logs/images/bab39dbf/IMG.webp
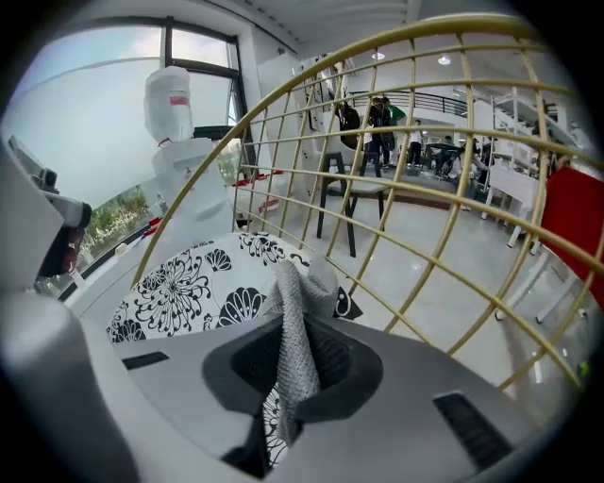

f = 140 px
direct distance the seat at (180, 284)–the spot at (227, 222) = 79 centimeters.
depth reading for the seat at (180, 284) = 20 centimeters.
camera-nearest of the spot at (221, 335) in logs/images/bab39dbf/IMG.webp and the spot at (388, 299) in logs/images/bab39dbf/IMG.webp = The spot at (221, 335) in logs/images/bab39dbf/IMG.webp.
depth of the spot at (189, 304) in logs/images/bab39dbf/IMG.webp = 18 centimeters.
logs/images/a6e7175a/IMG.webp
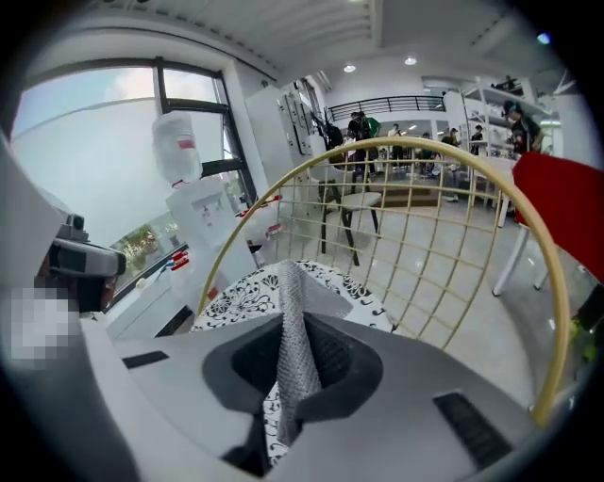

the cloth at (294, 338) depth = 9 centimeters.
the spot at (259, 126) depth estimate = 146 centimeters.
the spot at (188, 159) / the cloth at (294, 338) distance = 104 centimeters.
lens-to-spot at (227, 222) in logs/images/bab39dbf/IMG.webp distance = 91 centimeters.
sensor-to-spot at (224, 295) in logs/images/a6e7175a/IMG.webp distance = 33 centimeters.
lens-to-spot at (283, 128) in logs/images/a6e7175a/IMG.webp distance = 140 centimeters.
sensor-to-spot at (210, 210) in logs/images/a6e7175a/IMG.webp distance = 81 centimeters.
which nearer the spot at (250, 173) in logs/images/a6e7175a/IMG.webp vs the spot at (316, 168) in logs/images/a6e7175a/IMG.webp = The spot at (316, 168) in logs/images/a6e7175a/IMG.webp.
